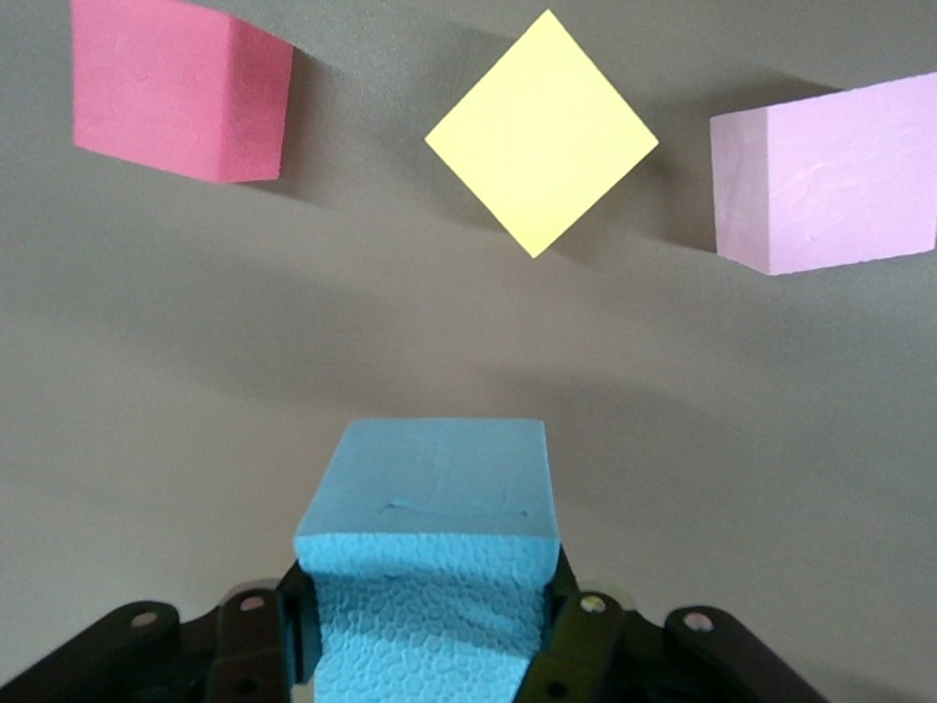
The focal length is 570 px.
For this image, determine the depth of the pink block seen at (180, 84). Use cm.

About 21.0 cm.

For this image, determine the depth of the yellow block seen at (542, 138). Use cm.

About 20.3 cm.

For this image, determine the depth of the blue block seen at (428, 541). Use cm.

About 12.2 cm.

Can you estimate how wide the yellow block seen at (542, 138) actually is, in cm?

roughly 5.9 cm

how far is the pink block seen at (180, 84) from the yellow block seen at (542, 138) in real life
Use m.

approx 0.136 m

